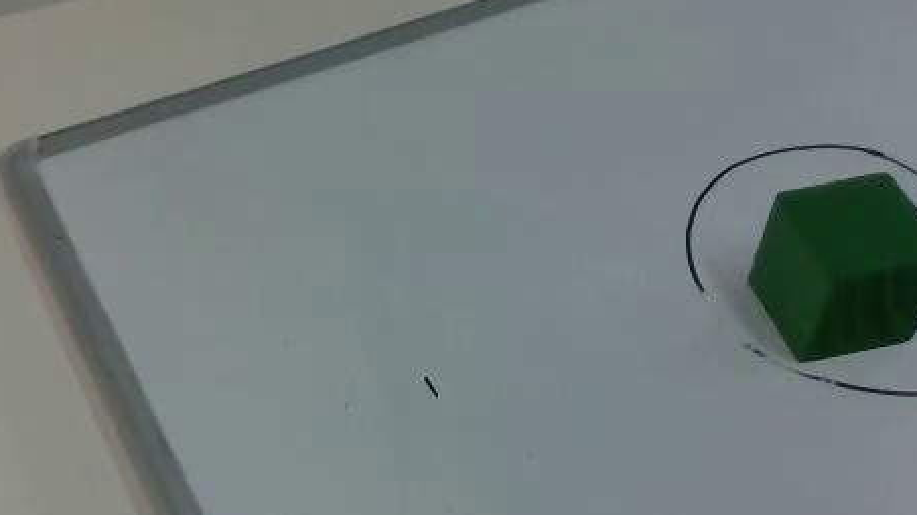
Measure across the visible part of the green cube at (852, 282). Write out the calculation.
Actual size ~ 6.7 cm
Endpoints: (833, 184), (865, 347)
Size in pixels = sqrt((865 - 833)**2 + (347 - 184)**2) = 166 px
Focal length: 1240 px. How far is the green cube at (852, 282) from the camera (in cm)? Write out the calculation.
Distance from the camera = focal length * actual size / size in pixels = 1240 * 6.7 / 166 = 50.0 cm
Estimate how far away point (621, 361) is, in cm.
51.6
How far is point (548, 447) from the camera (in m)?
0.489
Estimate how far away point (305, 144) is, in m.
0.618
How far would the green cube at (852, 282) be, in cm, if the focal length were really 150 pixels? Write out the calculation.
Distance from the camera = focal length * actual size / size in pixels = 150 * 6.7 / 166 = 6.1 cm
